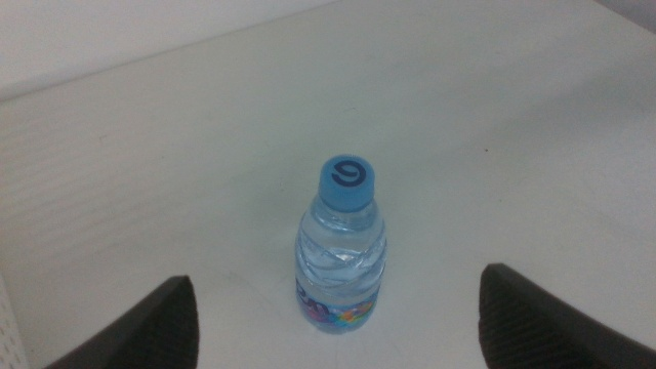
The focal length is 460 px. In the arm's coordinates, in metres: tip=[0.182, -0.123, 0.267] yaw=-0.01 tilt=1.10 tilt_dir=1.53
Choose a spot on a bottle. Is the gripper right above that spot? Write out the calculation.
Bottle: at (343, 251)
Spot straight below the gripper: below the picture
Offset right in the picture ≈ 0.013 m
Offset up in the picture ≈ 0.112 m
Picture right, in the arm's axes = (cos(yaw), sin(yaw)) = (cos(-0.01), sin(-0.01)) = (1.000, -0.010)
Picture up, in the arm's axes = (-sin(yaw), cos(yaw)) = (0.010, 1.000)
Move = offset right * picture right + offset up * picture up = 0.013 * (1.000, -0.010) + 0.112 * (0.010, 1.000) = (0.014, 0.112) m
New position = tip + move = (0.182, -0.123) + (0.014, 0.112) = (0.196, -0.011) m
Distance to move = sqrt(0.014^2 + 0.112^2) = 0.113 m
Lined up (within 0.02 m)? 0.113 >= 0.02, so no
